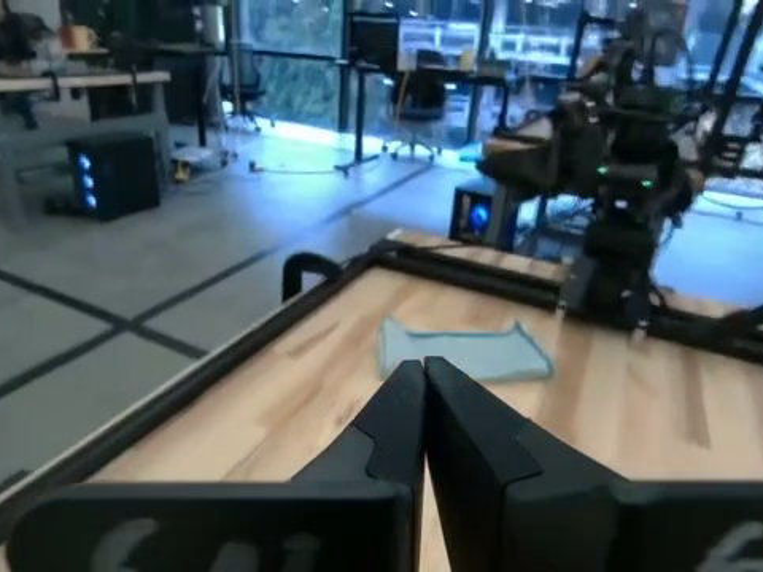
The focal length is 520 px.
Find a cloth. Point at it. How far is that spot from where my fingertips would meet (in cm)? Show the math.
Where the fingertips would meet: at (420, 381), depth ≈ 11.0 cm
Cloth: at (499, 356), depth ≈ 62.8 cm
Forward = object depth - fingertip depth = 62.8 - 11.0 = 51.8 cm
Right of the fingertips ≈ 14.5 cm
Down from the fingertips ≈ 6.1 cm
Distance = √(forward² + right² + down²) = √(51.8² + 14.5² + 6.1²) = 54.1 cm
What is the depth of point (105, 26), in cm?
315.2
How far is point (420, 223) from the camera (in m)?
3.385
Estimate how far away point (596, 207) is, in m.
0.700
